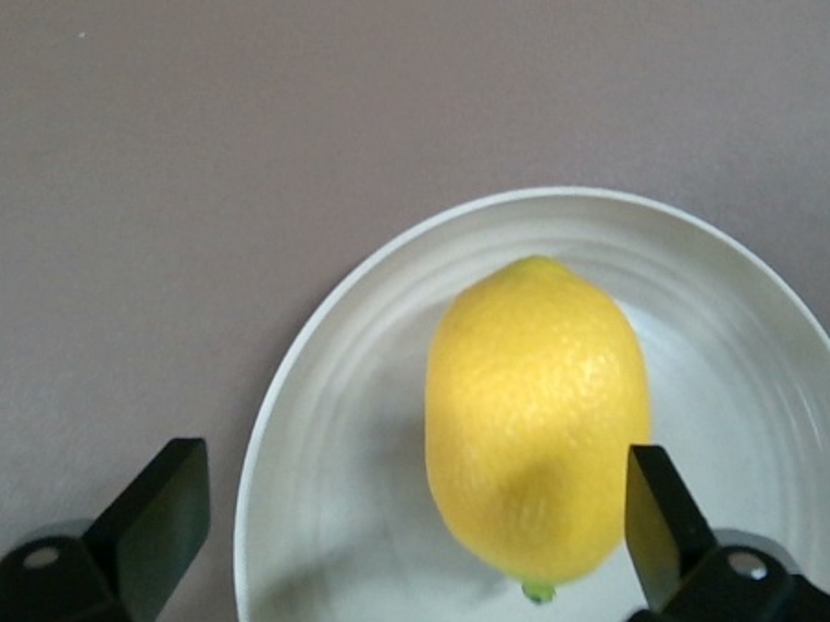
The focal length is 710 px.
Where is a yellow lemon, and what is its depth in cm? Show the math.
Location: (535, 411)
Endpoints: (538, 257), (538, 597)
Size in the image = 597 - 257 = 340 px
Real size: about 8.8 cm
Depth = focal length * real size / size in the image = 710 * 8.8 / 340 = 18.4 cm
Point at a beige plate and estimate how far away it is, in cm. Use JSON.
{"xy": [788, 369], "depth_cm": 23.3}
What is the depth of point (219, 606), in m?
0.207
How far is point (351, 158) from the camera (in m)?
0.242
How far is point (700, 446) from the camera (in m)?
0.230
